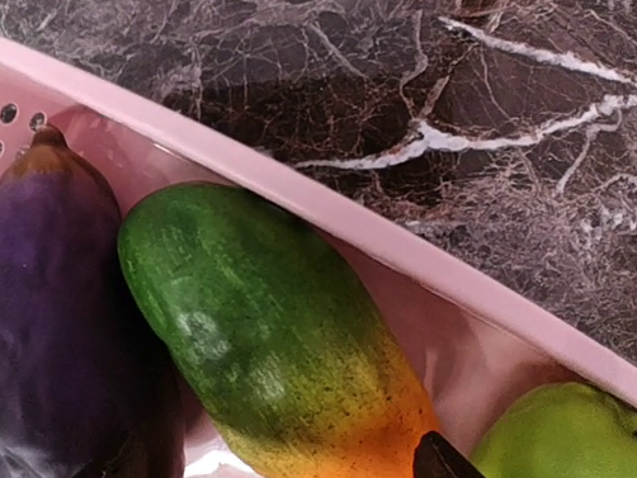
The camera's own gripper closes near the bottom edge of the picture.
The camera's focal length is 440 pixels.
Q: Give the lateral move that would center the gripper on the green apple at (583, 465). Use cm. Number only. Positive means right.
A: +7.4
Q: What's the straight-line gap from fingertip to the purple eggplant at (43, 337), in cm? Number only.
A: 7.1
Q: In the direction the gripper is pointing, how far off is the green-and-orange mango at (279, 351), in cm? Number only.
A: 1.6
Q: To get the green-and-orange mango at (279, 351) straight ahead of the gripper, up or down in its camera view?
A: up
